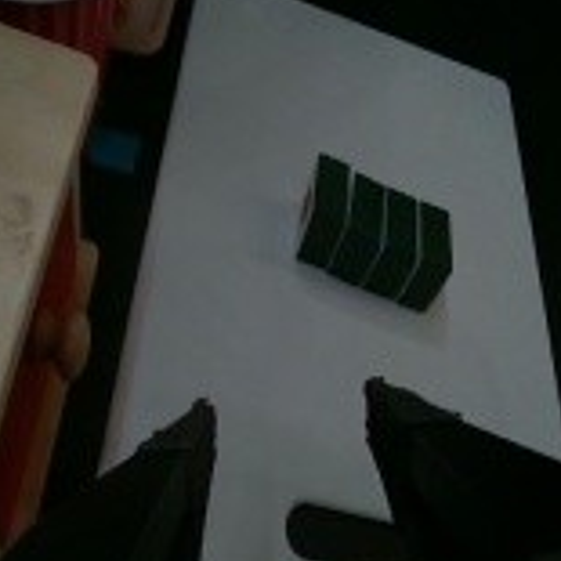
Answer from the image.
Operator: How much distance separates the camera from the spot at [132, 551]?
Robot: Roughly 79mm.
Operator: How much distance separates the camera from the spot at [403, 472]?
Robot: Roughly 121mm.
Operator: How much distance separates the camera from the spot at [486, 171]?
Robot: Roughly 450mm.
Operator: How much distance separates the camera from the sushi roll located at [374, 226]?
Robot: Roughly 335mm.
